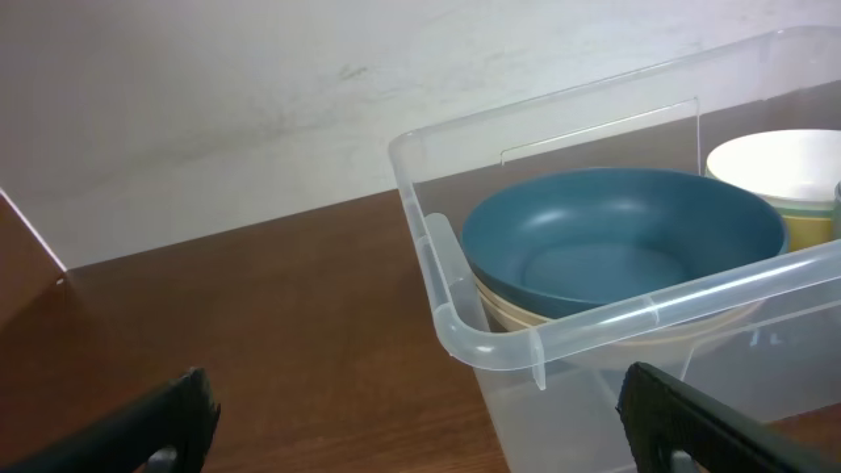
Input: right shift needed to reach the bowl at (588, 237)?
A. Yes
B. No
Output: A.
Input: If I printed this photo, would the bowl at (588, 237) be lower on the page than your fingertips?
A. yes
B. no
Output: B.
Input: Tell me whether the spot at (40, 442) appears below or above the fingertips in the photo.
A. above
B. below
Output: B.
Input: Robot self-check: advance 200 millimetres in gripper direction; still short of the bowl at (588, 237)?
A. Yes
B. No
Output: A.
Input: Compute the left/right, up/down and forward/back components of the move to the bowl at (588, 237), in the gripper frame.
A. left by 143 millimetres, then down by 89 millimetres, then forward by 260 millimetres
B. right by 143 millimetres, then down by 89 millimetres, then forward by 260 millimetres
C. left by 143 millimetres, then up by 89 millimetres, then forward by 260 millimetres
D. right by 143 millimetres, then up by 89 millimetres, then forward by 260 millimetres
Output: B.
